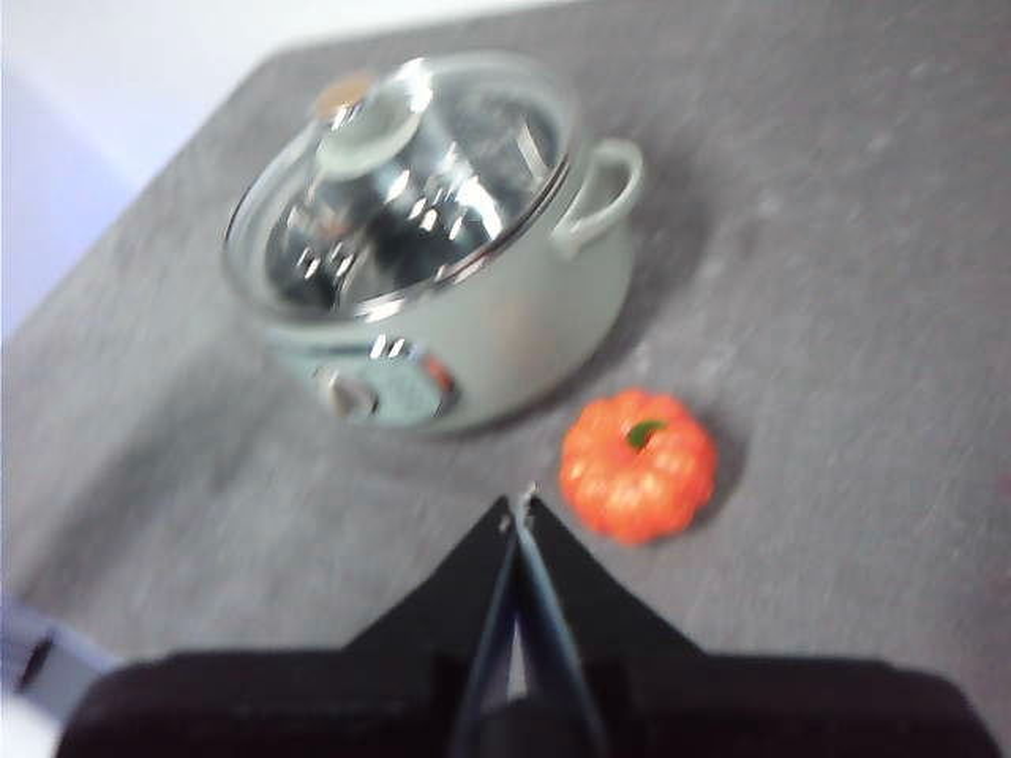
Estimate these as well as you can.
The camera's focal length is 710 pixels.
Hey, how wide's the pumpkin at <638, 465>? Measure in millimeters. The real-world width of the pumpkin at <638, 465> is close to 78 mm.
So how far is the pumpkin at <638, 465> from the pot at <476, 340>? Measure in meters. From the pumpkin at <638, 465> to the pot at <476, 340> it is 0.110 m.
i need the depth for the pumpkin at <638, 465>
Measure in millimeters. Along the camera's viewing axis, the pumpkin at <638, 465> is 357 mm out.
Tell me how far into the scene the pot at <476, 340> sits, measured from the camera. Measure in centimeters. From the lens, the pot at <476, 340> is about 38.8 cm away.
